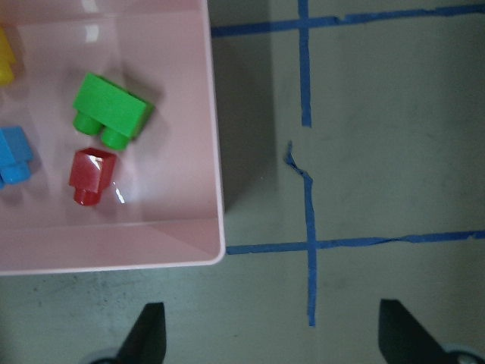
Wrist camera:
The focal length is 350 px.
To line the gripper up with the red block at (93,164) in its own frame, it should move 16 centimetres left and 6 centimetres up.
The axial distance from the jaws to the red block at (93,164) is 20 centimetres.
